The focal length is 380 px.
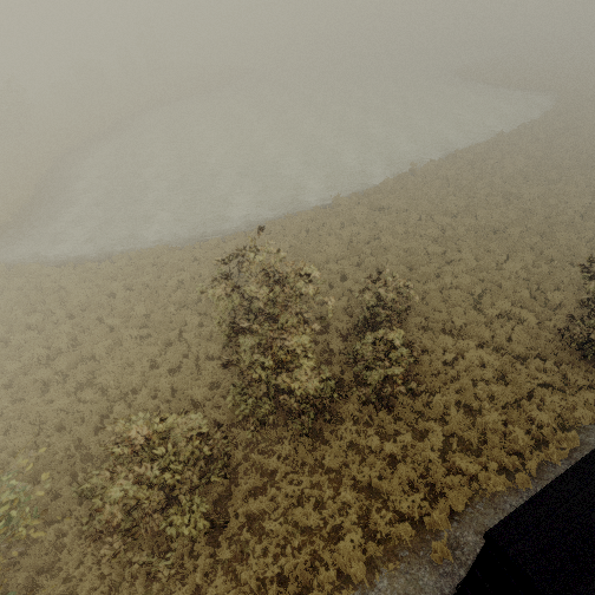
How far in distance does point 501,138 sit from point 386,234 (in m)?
18.7

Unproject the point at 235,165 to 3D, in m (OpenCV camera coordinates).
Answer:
(-4.99, -10.81, 30.50)

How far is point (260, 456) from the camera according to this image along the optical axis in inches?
455

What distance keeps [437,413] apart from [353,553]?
4519 millimetres

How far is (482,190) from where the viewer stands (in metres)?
22.0

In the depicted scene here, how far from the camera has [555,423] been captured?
1123 cm

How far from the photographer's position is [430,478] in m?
10.3

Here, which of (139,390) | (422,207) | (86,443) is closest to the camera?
(86,443)

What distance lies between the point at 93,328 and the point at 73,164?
23.2 meters

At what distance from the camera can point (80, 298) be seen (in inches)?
683

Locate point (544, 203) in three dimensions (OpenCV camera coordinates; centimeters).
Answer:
(1420, -540, 2037)

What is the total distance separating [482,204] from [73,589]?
23390 millimetres

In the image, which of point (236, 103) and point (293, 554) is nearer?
point (293, 554)

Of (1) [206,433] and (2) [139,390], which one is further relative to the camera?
(2) [139,390]

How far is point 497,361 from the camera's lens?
1256cm

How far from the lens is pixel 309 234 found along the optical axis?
808 inches

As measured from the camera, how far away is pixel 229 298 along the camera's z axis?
10.3m

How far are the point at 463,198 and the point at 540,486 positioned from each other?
16626 millimetres

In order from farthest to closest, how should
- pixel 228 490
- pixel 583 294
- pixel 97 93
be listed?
1. pixel 97 93
2. pixel 583 294
3. pixel 228 490

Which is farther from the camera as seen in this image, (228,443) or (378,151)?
(378,151)
